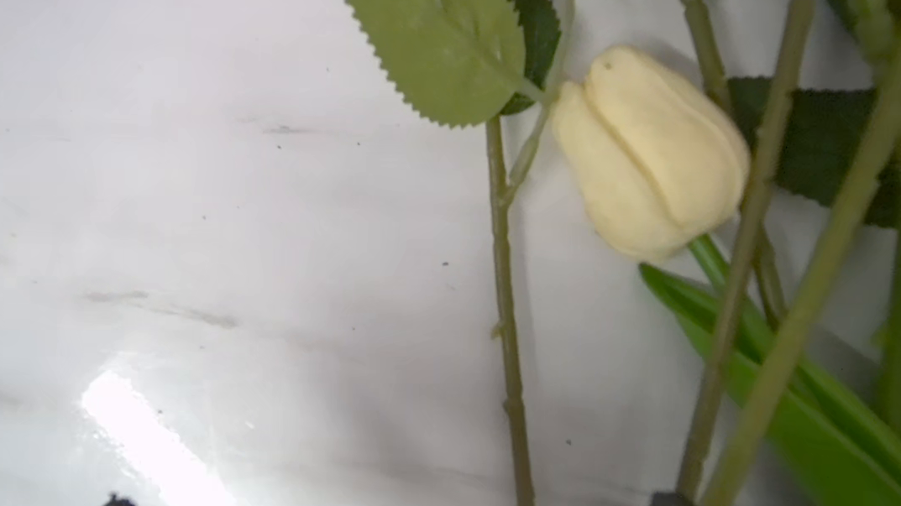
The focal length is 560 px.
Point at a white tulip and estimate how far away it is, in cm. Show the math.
Location: (655, 149)
Opposite edges: (593, 61), (700, 233)
Apparent size = sqrt((700 - 593)^2 + (233 - 61)^2) = 203 px
Actual size ≈ 4.0 cm
Depth = focal length * actual size / apparent size = 560 * 4.0 / 203 = 11.0 cm
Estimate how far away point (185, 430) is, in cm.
15.0
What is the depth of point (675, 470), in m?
0.13
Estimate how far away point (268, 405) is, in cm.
14.7
